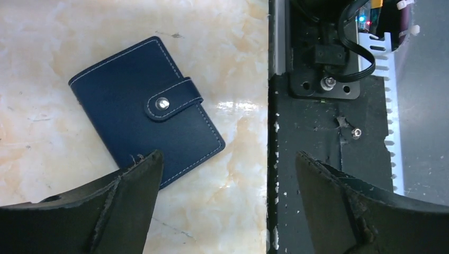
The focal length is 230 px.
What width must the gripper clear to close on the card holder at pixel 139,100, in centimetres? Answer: 7.9 cm or so.
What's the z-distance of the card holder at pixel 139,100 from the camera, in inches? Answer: The card holder at pixel 139,100 sits about 6.8 in away.
